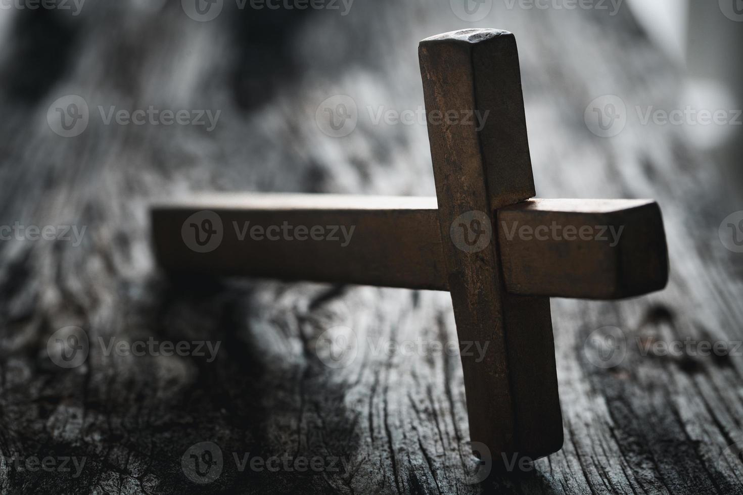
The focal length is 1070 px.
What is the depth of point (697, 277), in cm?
32.9
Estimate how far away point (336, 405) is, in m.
0.261
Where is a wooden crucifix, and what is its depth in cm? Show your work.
Location: (450, 240)
Opposite edges: (156, 207), (661, 285)
Size in pixels = sqrt((661 - 156)**2 + (285 - 207)**2) = 511 px
True size ~ 11.0 cm
Depth = focal length * true size / size in pixels = 1070 * 11.0 / 511 = 23.0 cm
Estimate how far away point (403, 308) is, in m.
0.316
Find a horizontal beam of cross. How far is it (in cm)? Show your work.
Location: (416, 242)
Opposite edges: (152, 231), (665, 249)
Size in pixels = sqrt((665 - 152)**2 + (249 - 231)**2) = 513 px
True size ~ 12.0 cm
Depth = focal length * true size / size in pixels = 1070 * 12.0 / 513 = 25.0 cm
